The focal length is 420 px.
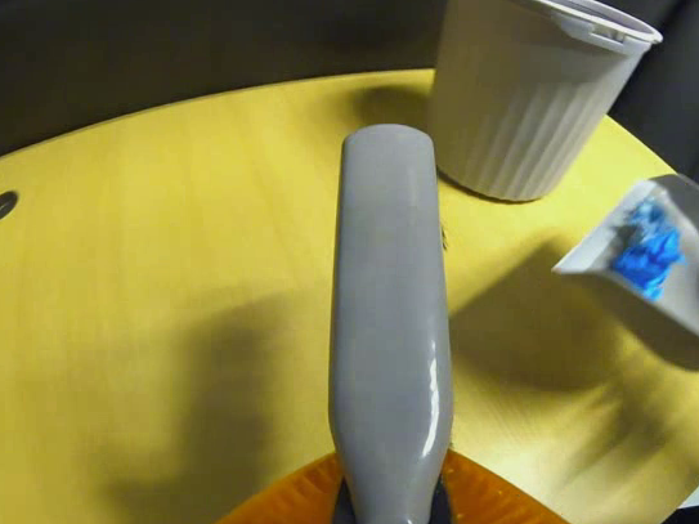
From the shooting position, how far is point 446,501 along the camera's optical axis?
0.314 feet

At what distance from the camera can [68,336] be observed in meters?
0.304

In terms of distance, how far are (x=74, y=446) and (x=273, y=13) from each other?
1.809 feet

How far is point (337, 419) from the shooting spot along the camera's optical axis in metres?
0.105

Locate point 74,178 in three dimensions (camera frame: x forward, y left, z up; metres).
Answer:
(0.415, 0.342, 0.115)

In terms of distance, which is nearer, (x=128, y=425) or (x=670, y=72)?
(x=128, y=425)

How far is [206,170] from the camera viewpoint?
426 mm

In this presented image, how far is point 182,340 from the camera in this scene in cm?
31.2

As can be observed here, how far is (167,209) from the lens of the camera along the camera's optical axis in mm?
392

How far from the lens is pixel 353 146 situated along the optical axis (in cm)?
14.9

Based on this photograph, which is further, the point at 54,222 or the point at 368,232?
the point at 54,222

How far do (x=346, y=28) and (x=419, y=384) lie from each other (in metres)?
0.532

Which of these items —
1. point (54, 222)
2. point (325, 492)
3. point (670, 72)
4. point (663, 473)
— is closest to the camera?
point (325, 492)

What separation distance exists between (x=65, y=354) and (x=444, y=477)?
1.111 ft

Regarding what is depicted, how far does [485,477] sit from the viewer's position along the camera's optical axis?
0.108 metres

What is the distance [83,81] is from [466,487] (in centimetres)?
56.8

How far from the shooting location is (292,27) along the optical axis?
1.454 feet

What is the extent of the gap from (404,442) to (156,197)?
0.398 m

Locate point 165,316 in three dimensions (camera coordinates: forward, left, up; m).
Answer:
(0.324, 0.158, -0.051)

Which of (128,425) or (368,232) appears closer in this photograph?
(368,232)

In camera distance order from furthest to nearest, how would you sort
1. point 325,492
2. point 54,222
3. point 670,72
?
point 670,72 > point 54,222 > point 325,492

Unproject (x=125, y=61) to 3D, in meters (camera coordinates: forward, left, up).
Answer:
(0.393, 0.282, 0.275)

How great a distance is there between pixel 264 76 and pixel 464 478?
0.558m
